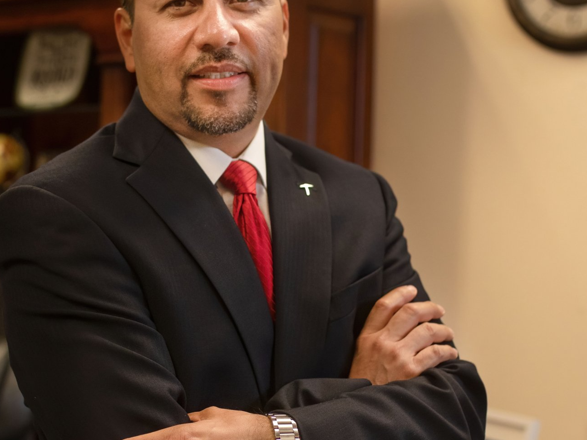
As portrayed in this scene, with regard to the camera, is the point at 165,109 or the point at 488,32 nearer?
the point at 165,109

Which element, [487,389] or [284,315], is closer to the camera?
[284,315]

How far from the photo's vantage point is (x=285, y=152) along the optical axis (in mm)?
1502

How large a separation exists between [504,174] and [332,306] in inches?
54.7

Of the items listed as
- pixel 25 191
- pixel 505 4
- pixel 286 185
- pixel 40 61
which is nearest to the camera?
pixel 25 191

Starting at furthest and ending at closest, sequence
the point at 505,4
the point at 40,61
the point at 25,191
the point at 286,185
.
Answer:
1. the point at 40,61
2. the point at 505,4
3. the point at 286,185
4. the point at 25,191

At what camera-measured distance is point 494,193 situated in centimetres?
263

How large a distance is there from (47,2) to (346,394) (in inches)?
84.9

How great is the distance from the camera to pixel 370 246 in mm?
1439

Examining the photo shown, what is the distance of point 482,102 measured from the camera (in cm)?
264

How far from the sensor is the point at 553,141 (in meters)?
2.52

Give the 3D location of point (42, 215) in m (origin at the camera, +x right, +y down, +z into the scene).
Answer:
(-0.34, -0.01, 1.18)

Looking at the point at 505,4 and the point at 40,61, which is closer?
the point at 505,4

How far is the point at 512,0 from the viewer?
2.53 m

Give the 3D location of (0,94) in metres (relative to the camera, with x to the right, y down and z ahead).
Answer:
(-1.22, -0.52, 3.55)

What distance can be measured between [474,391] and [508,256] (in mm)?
1297

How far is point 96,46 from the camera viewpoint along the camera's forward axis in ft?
9.29

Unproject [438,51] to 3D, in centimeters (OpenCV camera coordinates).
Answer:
(46, -53, 272)

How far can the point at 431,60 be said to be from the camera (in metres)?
2.74

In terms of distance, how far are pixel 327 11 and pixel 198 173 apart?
56.7 inches

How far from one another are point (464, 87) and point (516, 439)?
105 centimetres

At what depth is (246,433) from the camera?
1126 mm

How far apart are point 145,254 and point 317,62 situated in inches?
59.7
